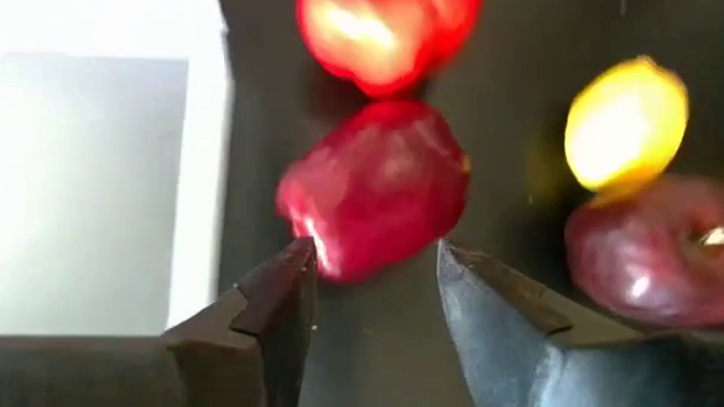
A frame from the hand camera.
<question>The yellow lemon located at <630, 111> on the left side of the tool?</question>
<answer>nope</answer>
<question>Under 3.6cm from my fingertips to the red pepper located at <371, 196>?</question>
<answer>nope</answer>
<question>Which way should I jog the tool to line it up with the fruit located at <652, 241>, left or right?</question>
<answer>right</answer>
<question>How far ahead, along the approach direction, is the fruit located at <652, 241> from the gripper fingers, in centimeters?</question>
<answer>~4.6cm</answer>
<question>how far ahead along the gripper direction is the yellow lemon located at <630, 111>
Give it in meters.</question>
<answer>~0.096m</answer>
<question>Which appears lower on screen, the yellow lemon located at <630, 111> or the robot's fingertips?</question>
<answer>the robot's fingertips</answer>
